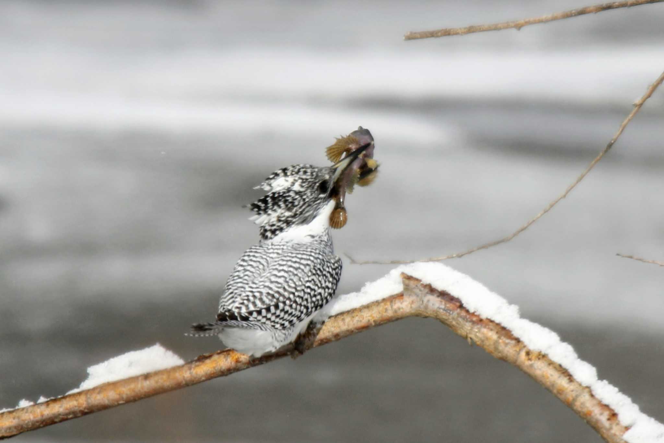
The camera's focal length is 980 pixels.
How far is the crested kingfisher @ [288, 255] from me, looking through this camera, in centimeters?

119.4 centimeters

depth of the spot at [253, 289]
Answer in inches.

44.3 inches

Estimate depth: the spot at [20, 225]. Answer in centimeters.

156.9 centimeters

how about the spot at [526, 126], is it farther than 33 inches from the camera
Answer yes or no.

yes

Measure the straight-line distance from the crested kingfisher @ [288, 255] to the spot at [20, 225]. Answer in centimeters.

58.5 centimeters

